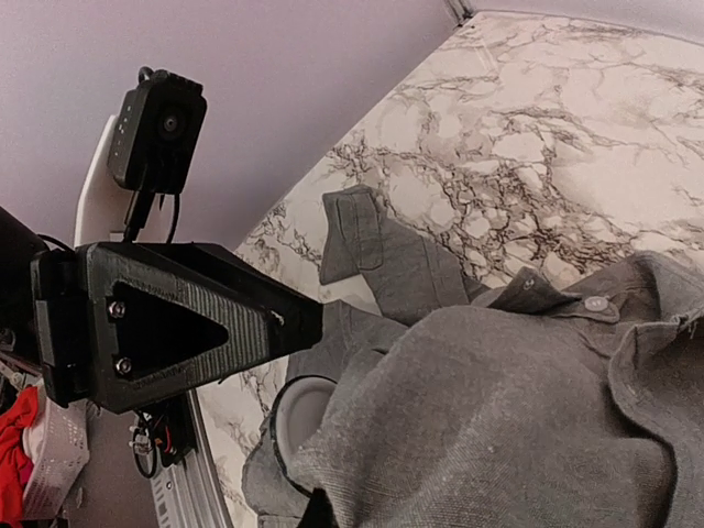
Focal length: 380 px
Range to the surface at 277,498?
263 mm
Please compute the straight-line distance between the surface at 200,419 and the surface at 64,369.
325 mm
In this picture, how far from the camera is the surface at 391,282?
330 mm
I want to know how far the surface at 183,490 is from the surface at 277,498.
182 mm
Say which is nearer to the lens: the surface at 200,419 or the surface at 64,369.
the surface at 64,369
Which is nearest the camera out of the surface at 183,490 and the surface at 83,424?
the surface at 183,490
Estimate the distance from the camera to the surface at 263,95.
532 mm
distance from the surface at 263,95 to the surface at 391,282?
375 mm
